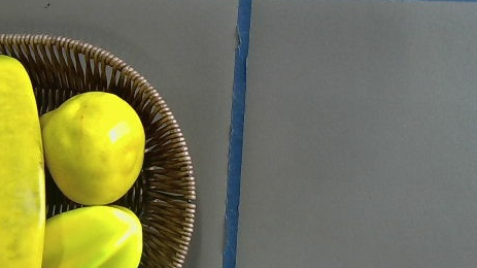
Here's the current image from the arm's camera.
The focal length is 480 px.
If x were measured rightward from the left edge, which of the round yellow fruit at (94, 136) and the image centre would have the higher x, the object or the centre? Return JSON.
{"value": "the centre"}
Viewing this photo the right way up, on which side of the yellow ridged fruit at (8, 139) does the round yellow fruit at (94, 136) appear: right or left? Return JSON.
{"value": "right"}
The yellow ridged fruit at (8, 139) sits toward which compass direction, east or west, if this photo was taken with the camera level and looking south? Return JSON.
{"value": "east"}
